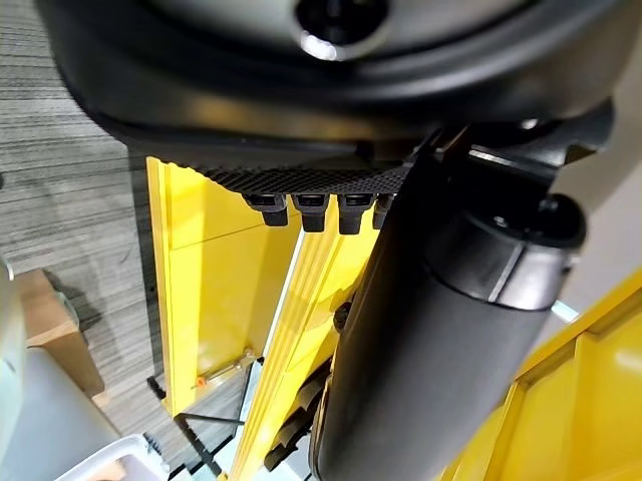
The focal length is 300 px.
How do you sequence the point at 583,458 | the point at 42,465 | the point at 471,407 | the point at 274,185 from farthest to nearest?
the point at 42,465
the point at 583,458
the point at 274,185
the point at 471,407

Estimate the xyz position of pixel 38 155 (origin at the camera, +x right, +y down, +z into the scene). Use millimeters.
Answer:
(-582, -194, 582)

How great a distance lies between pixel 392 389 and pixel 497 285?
3.5 centimetres

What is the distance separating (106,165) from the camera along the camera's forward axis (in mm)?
680

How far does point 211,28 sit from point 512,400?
0.593 meters

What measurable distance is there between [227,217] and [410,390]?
75.0 cm

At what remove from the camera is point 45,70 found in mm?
518

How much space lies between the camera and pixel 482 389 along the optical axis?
6.5cm

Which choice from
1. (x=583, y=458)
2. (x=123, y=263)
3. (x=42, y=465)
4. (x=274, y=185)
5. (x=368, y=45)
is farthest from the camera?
(x=123, y=263)

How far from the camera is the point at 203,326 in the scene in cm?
93.6

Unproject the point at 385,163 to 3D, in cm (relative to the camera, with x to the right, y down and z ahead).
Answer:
(1.0, -1.9, 6.3)

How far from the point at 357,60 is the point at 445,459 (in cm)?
9.2

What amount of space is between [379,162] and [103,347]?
122.3 cm

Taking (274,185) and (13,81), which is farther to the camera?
(13,81)

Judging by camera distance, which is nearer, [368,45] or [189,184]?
[368,45]

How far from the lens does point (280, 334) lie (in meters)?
0.525

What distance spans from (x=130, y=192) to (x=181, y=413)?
86.5cm

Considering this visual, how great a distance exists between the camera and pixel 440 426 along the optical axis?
0.071 meters

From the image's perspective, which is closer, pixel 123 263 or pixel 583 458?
pixel 583 458

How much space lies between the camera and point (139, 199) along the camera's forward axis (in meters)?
0.777

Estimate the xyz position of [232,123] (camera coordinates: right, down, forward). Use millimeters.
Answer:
(-18, -22, 52)

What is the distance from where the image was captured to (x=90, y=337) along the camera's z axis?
2.988 feet

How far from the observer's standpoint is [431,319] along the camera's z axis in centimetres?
6.0
